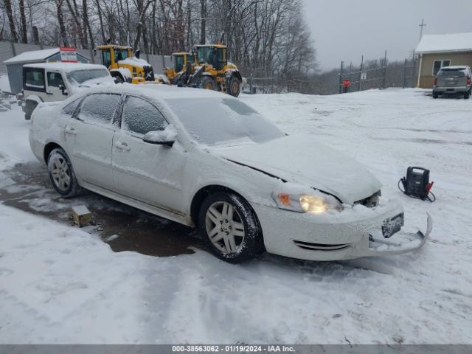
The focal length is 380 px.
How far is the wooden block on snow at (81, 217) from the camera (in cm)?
423.8
